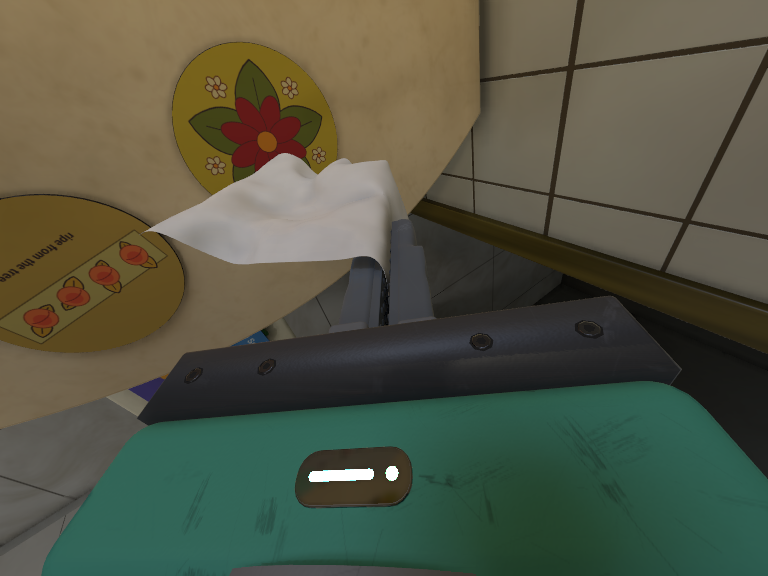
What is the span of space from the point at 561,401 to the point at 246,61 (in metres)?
0.343

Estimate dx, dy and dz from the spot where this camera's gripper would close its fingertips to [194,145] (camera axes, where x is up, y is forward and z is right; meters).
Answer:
(0.106, 0.109, -0.182)

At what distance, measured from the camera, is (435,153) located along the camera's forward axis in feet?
1.344

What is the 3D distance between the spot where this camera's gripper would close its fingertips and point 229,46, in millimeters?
249

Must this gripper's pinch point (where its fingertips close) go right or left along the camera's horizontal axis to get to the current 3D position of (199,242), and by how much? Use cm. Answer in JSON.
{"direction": "left", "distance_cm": 11.2}

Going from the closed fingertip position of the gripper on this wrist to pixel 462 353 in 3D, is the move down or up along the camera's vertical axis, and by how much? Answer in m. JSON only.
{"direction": "down", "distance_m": 0.041}

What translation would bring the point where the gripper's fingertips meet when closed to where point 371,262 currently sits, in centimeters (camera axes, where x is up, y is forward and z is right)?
(-1.6, -3.5, -1.0)

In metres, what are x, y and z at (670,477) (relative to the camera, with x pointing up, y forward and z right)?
(-0.024, 0.036, 0.037)

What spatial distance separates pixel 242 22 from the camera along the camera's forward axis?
9.58 inches

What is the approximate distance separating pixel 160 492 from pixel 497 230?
1.788ft

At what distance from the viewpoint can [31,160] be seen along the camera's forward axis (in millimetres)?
215

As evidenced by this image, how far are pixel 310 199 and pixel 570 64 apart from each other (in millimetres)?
343

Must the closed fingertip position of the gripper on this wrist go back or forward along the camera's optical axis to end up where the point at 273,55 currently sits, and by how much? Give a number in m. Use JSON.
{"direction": "forward", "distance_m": 0.111}

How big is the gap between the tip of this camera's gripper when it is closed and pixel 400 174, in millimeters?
279

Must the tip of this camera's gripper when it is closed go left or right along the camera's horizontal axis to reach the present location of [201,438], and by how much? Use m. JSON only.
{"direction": "left", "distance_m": 0.041}

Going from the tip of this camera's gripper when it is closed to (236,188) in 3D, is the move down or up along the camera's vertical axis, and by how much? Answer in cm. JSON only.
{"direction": "up", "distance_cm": 4.6}

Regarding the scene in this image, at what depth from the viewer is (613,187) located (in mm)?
338

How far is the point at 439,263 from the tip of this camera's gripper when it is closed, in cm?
154.7

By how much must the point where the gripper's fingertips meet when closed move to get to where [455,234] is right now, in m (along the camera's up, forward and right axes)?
(0.286, 1.471, 0.413)

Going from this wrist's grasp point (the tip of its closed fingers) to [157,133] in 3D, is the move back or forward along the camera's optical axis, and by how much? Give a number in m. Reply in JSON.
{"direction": "forward", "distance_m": 0.095}
